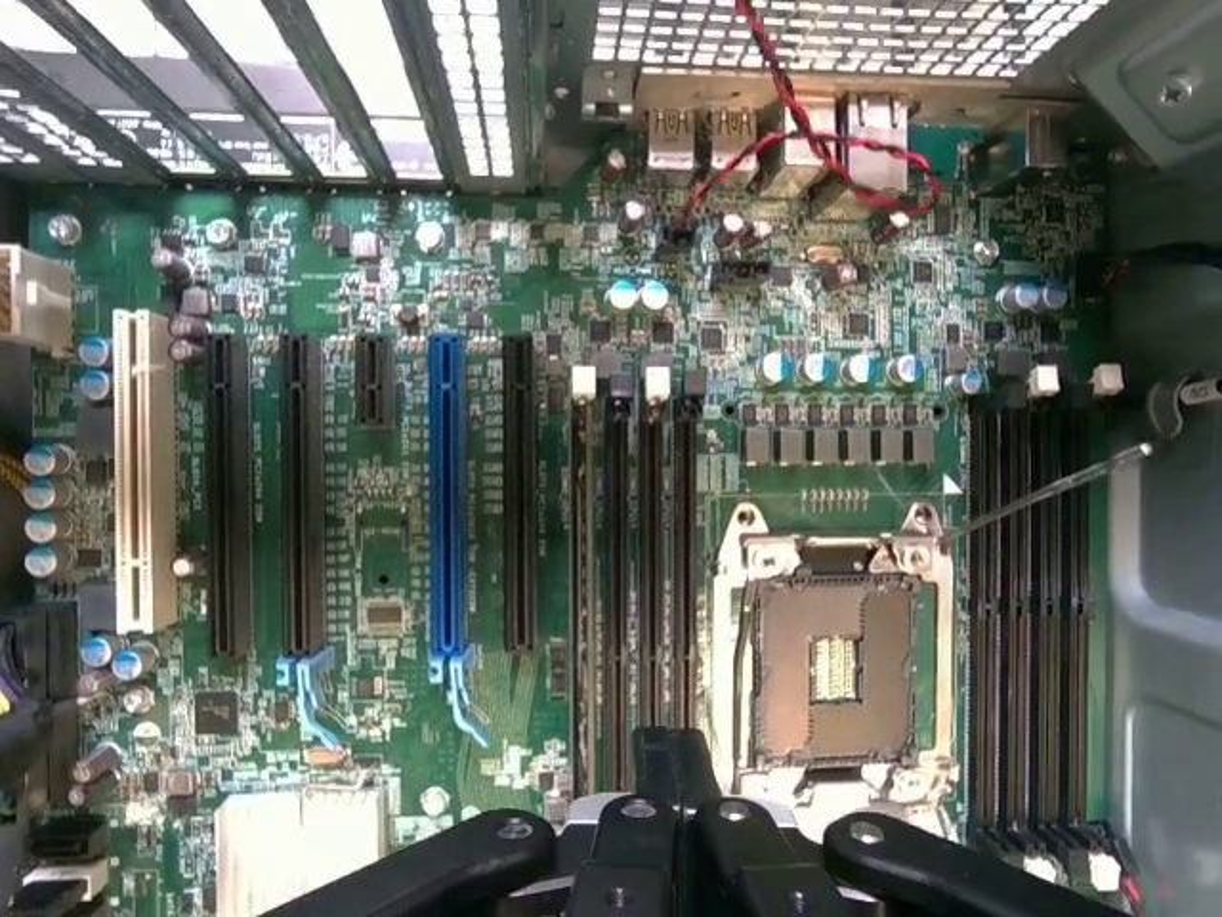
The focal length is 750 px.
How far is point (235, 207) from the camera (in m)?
0.21
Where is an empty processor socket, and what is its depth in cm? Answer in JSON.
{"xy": [833, 661], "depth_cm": 22.9}
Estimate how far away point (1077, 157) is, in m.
0.23
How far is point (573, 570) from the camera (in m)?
0.22
